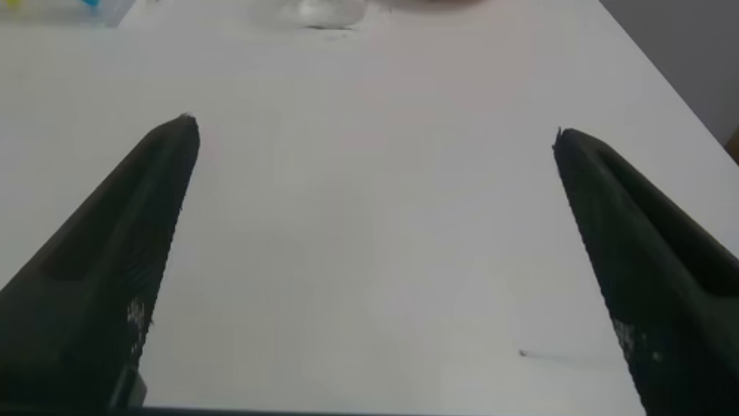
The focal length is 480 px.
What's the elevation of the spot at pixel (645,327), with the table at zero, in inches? 5.5 in.
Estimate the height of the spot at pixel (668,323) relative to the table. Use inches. 5.8 in.
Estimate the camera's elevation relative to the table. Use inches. 8.6 in.
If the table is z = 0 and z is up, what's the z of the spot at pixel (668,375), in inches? 5.5 in.
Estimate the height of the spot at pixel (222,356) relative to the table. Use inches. 0.0 in.
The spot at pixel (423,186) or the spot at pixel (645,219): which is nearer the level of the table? The spot at pixel (423,186).
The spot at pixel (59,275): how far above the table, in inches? 6.0 in.
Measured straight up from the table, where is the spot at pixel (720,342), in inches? 6.1 in.
